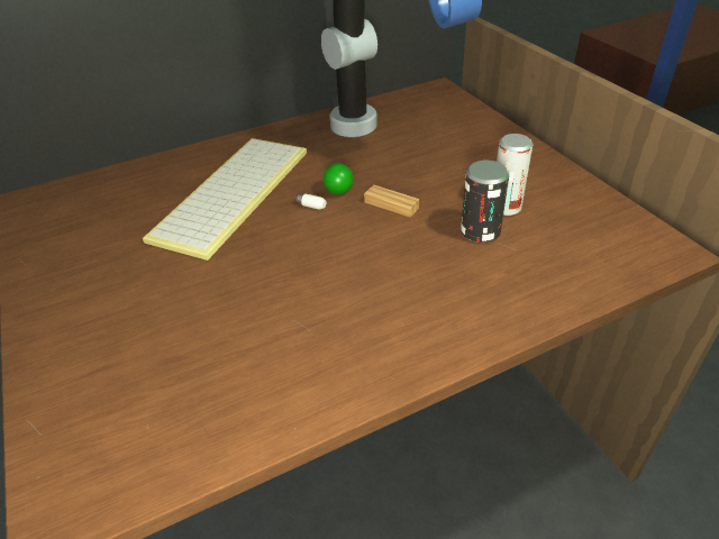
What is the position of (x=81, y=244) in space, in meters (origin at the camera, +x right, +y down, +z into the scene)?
(-0.479, -0.044, 0.995)

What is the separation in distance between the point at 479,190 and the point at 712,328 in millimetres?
526

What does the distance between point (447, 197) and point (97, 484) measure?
71.3 cm

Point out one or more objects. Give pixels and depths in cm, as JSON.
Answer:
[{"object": "plug", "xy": [311, 201], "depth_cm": 102.8}, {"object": "block", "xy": [391, 200], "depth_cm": 101.5}, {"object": "can", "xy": [484, 201], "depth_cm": 89.0}]

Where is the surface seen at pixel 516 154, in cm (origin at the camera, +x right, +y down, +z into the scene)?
(24.9, -18.3, 91.6)

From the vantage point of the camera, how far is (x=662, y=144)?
3.289 feet

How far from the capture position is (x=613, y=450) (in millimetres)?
1419

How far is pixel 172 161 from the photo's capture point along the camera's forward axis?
118.9 centimetres

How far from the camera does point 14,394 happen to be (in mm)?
761

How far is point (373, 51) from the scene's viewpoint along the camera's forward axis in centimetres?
114.1

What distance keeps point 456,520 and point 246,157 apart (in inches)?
37.25

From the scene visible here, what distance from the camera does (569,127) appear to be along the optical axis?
1194 mm

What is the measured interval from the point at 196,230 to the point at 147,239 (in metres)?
0.081

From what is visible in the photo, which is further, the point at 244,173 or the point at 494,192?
the point at 244,173

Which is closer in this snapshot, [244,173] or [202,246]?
[202,246]

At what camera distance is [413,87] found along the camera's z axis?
4.590 ft

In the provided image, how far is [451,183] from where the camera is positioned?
42.65 inches

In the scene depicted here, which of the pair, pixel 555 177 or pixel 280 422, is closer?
pixel 280 422
